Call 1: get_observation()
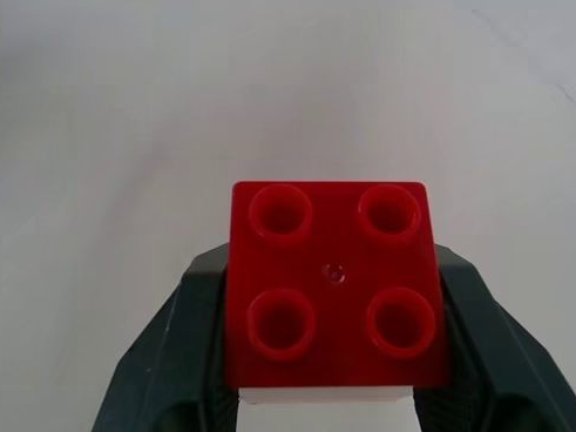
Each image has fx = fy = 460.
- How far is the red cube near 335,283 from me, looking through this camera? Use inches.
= 2.7
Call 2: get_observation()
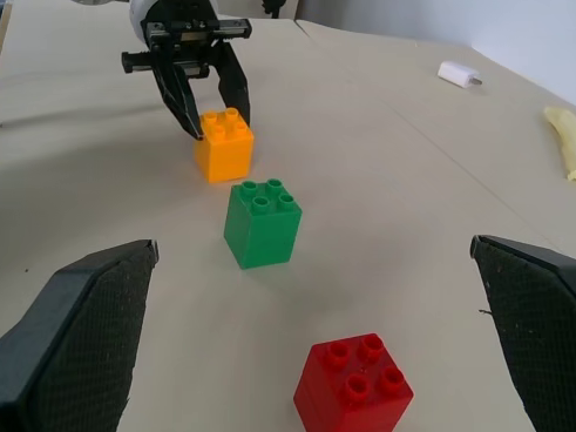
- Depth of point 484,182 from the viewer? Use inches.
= 16.7
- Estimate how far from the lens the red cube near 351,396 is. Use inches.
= 6.6
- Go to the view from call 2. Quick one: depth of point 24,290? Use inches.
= 9.0
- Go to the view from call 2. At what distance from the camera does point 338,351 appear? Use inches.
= 7.4
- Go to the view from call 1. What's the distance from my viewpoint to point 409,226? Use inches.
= 2.8
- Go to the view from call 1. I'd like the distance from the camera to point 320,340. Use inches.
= 2.6
